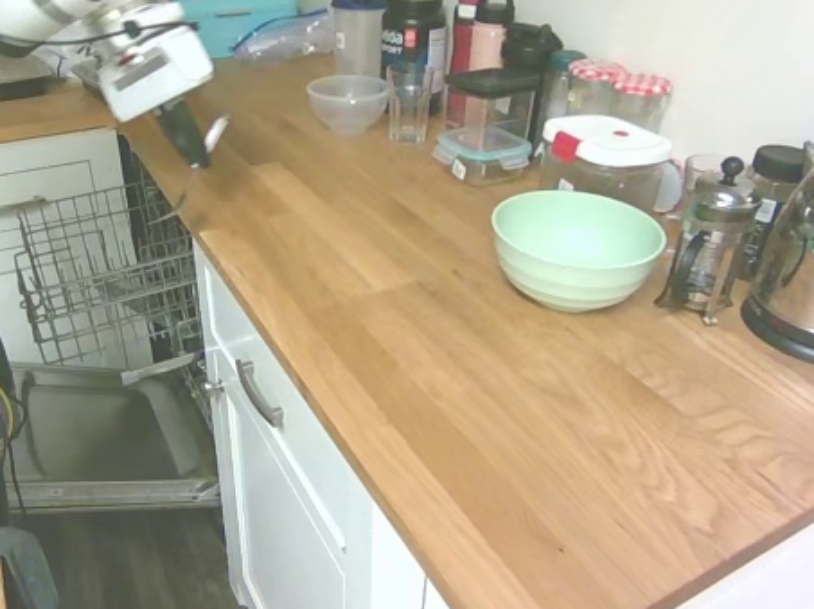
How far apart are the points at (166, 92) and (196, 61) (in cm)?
6.7
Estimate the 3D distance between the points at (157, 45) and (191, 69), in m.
0.050
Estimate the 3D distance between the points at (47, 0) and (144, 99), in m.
0.187
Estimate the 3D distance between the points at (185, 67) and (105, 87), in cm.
18.5
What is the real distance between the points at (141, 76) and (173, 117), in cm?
6.6
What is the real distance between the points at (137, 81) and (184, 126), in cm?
8.4
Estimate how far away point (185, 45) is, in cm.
85.9
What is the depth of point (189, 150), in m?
0.953
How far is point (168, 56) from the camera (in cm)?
86.1
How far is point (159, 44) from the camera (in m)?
0.849
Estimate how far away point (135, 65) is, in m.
0.915
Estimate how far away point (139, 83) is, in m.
0.927
